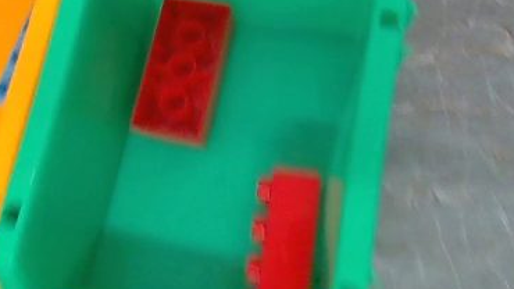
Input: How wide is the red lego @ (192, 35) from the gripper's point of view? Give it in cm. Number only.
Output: 3.3
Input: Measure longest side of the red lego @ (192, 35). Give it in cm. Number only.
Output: 6.4
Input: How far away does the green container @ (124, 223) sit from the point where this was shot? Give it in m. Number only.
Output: 0.254
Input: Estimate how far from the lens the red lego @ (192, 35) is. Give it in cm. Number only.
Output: 24.6
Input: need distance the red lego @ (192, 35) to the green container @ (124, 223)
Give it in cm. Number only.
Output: 9.2
